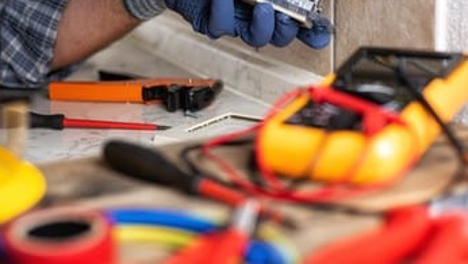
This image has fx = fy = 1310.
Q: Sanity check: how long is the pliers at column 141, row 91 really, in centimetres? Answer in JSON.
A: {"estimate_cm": 17.5}
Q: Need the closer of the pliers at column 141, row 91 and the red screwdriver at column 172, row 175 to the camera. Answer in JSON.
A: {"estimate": "red screwdriver"}
